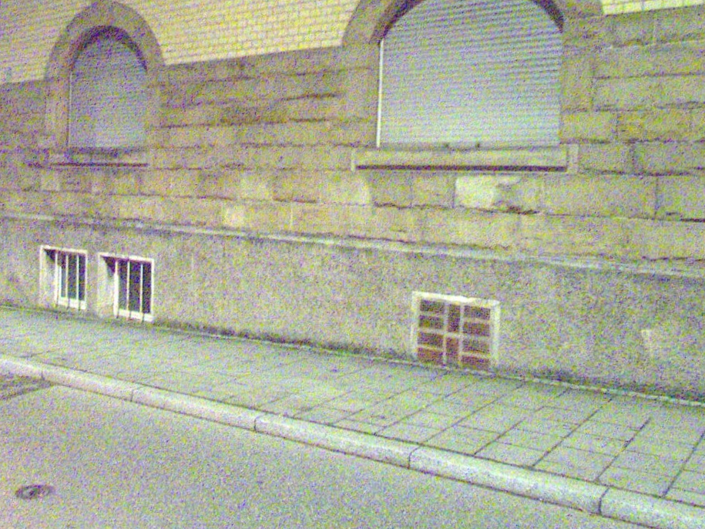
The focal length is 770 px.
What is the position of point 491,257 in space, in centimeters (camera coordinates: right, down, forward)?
(109, -6, 648)

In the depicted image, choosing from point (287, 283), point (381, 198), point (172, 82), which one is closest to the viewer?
point (381, 198)

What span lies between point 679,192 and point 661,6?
1.29 metres

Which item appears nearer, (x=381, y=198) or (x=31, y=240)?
(x=381, y=198)

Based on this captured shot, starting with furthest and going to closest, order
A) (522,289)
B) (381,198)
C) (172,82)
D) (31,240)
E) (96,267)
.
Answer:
(31,240) > (96,267) > (172,82) > (381,198) > (522,289)

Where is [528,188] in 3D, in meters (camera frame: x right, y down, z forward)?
(1.35, -0.59, 6.32)

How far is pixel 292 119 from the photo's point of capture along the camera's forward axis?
7.45m

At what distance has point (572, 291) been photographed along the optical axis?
617 cm

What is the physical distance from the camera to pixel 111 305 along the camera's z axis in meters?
9.21

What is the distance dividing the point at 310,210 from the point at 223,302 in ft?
4.64

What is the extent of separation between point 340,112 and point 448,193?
4.25 feet

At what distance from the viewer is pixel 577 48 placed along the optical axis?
19.8ft

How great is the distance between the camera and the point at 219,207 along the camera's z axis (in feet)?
26.2

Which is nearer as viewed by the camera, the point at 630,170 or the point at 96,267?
the point at 630,170

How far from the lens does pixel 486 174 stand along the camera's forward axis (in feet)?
21.3

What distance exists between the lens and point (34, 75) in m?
9.55

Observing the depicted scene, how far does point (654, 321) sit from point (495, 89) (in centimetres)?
214

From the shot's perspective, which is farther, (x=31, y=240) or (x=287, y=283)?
(x=31, y=240)

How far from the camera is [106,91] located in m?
9.16

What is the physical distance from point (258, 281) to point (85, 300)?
3168 mm

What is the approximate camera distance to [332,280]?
7.25 m

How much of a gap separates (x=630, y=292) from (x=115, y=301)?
586 centimetres

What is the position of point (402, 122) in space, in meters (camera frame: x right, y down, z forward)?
(0.44, -1.26, 7.09)
